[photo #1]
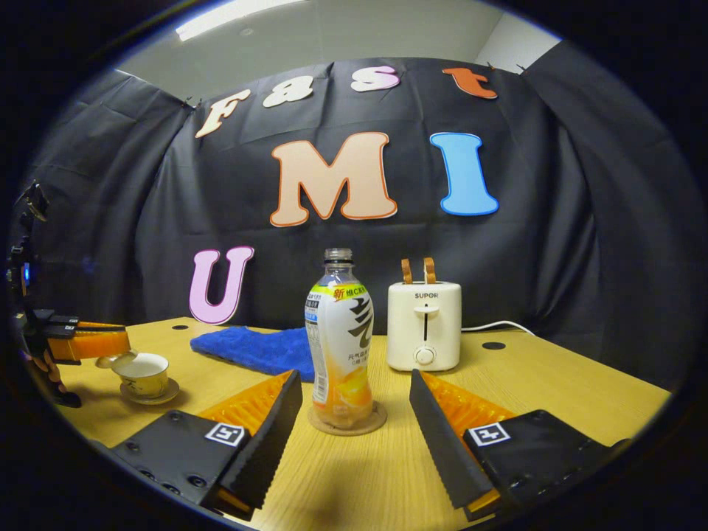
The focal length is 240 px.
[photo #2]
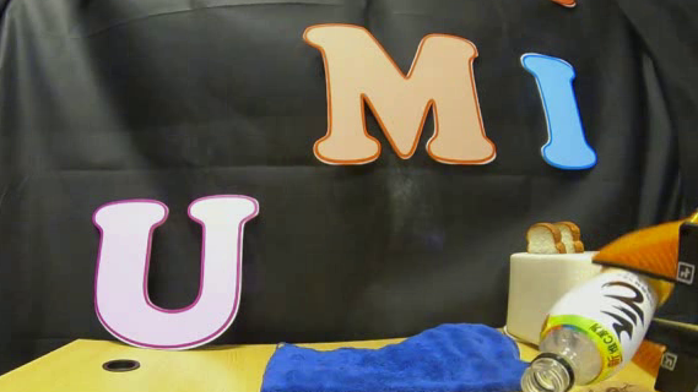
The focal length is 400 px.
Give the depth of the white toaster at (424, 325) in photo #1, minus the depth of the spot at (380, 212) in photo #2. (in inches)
-12.3 inches.
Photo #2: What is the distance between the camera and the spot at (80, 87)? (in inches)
Around 23.3 inches.
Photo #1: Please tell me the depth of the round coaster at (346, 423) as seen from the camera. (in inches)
Around 7.7 inches.
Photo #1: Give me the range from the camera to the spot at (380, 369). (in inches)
Around 15.1 inches.
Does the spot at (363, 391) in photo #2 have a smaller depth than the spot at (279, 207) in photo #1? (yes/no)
Yes.
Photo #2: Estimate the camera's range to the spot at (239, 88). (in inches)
Around 25.6 inches.
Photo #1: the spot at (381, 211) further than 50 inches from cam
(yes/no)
No.
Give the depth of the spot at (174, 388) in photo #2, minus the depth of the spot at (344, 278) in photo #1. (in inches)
5.6 inches.
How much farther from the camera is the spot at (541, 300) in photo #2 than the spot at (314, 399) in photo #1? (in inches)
12.4 inches.
